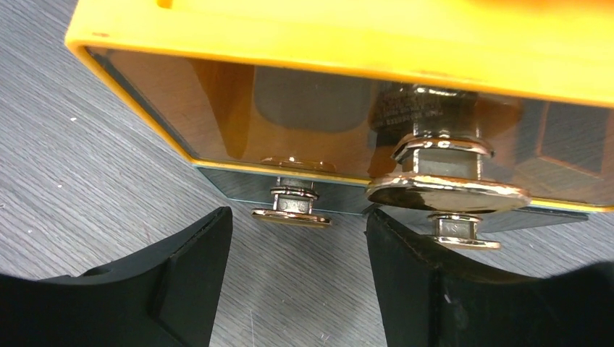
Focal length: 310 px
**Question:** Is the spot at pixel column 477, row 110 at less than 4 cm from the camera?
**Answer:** Nope

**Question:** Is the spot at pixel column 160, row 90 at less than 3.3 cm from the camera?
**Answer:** Nope

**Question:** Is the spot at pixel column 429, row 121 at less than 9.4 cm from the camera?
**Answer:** Yep

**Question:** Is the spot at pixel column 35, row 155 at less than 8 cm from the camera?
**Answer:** Nope

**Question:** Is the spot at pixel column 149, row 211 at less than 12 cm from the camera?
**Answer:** Nope

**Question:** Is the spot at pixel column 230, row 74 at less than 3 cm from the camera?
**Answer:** Nope

